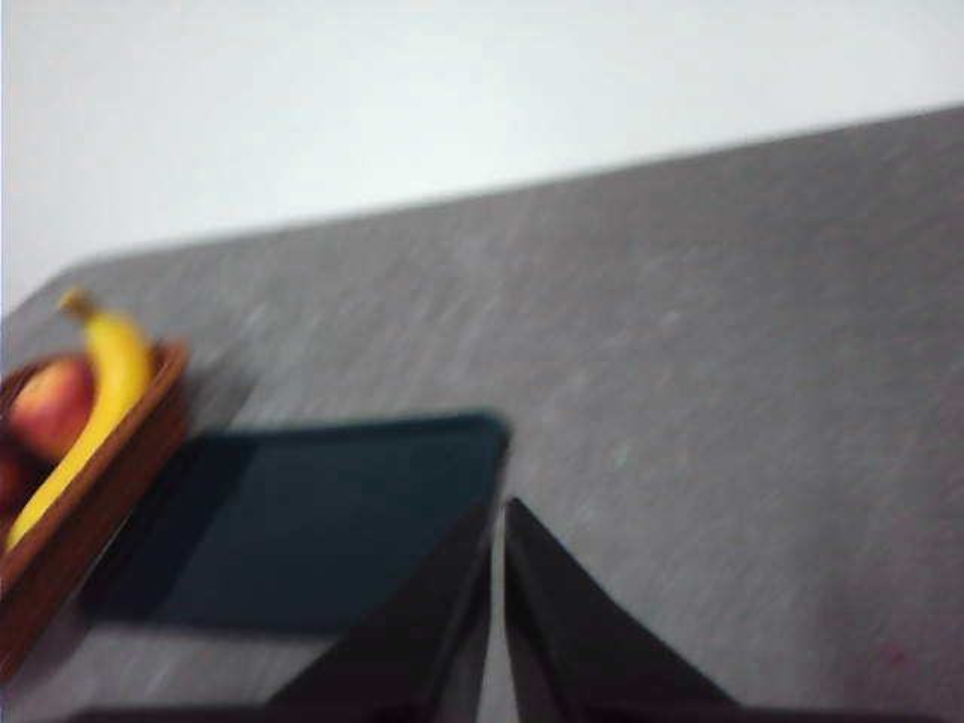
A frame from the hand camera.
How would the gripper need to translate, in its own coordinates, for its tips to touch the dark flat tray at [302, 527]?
Approximately 12.2 centimeters to the left, 18.4 centimeters down and 26.0 centimeters forward.
